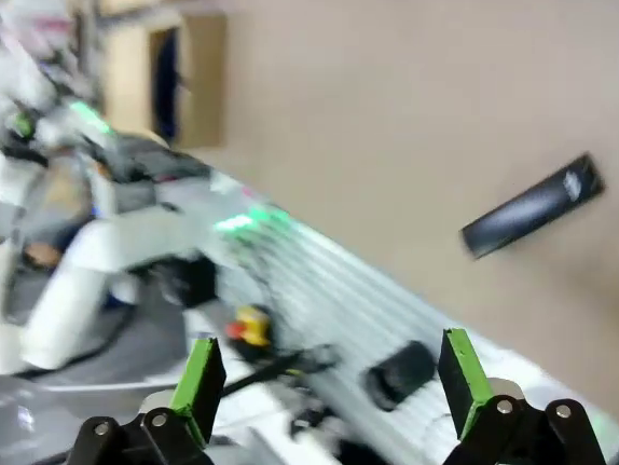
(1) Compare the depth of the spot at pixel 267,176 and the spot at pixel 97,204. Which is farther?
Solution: The spot at pixel 97,204.
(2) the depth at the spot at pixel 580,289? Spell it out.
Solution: Twenty-seven centimetres.
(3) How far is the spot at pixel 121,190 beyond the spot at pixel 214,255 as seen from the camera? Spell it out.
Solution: One hundred thirty-four centimetres.
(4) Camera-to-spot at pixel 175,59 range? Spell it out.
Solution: Sixty-two centimetres.
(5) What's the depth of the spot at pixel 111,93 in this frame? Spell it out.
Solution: Eighty-one centimetres.
